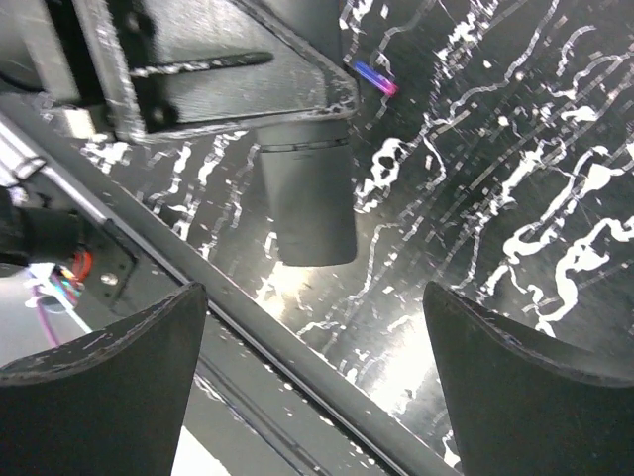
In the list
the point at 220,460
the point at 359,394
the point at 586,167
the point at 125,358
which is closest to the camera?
the point at 125,358

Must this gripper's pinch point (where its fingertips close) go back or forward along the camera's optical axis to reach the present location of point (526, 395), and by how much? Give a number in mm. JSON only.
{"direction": "back", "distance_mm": 74}

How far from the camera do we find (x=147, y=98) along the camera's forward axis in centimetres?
13.5

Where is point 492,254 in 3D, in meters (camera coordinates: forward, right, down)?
(0.311, 0.138, 0.010)

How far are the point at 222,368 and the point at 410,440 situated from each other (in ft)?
0.641

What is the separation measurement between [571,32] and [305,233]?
0.907ft

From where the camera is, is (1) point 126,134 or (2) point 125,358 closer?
(2) point 125,358

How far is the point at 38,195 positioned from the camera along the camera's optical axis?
0.481m

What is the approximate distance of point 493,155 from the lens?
1.017ft

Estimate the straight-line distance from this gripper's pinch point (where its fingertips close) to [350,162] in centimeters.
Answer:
5.7

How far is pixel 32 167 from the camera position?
1.614 ft

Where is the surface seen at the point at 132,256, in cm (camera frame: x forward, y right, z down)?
(43.5, -21.3, 1.6)

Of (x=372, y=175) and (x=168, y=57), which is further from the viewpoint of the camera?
(x=372, y=175)

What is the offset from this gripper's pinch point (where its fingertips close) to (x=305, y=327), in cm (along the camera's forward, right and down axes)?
(21.9, -1.3, 6.2)

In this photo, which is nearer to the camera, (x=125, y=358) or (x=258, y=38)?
(x=125, y=358)

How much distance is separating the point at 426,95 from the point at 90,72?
26.8 centimetres

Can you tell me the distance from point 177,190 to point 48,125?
229 mm

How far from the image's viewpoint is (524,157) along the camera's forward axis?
302 millimetres

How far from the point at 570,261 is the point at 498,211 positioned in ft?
0.208

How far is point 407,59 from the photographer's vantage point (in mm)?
333

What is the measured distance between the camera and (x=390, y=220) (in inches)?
13.35

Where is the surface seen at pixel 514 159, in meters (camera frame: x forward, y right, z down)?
(0.305, 0.153, -0.066)

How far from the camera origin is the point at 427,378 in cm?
32.9

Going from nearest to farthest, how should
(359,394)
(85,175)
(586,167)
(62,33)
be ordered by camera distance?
1. (62,33)
2. (586,167)
3. (359,394)
4. (85,175)

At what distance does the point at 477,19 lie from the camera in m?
0.313

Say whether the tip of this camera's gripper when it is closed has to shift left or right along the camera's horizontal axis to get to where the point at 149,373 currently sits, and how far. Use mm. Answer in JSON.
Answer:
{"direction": "left", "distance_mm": 42}
